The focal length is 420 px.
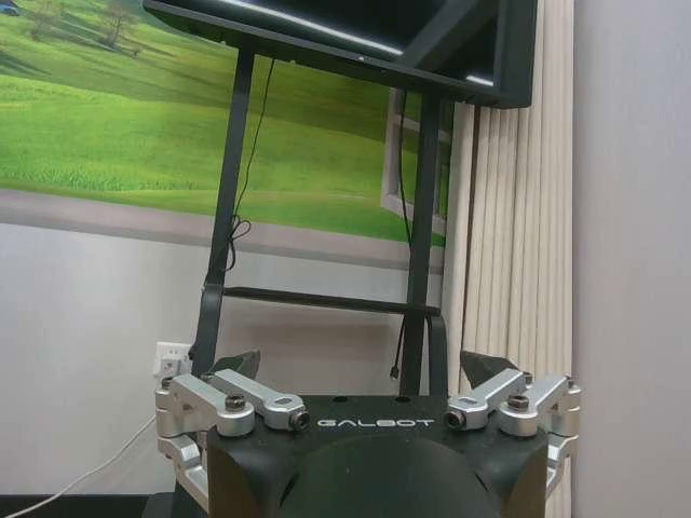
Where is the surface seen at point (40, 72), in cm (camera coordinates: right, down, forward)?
(-75.9, -48.3, 106.6)

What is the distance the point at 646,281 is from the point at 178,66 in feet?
4.363

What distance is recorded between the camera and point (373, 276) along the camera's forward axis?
48.21 inches

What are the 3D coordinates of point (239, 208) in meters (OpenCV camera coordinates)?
(-0.274, -0.146, 1.153)

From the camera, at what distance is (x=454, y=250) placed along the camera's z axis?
1160 millimetres

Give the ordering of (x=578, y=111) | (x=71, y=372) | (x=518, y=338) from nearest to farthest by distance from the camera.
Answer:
1. (x=71, y=372)
2. (x=518, y=338)
3. (x=578, y=111)

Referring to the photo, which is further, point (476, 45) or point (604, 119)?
point (604, 119)

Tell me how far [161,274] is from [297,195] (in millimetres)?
419

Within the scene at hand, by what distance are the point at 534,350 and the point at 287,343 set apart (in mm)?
678

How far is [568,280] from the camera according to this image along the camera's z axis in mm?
1198

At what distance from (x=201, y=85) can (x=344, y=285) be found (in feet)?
2.231

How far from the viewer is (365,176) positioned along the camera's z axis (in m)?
1.242

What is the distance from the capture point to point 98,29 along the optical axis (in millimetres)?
1106

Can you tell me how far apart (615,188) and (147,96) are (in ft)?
4.209

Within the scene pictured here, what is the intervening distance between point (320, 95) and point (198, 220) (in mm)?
505

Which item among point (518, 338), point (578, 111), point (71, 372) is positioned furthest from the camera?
point (578, 111)

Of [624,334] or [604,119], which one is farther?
[604,119]

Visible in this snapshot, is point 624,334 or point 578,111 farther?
point 578,111

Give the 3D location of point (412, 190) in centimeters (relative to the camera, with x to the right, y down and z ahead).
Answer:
(22.1, -21.6, 127.1)

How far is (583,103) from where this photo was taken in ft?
4.125

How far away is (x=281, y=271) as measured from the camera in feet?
3.826

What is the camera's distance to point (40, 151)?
3.449 feet

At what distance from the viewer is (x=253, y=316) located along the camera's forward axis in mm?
1136
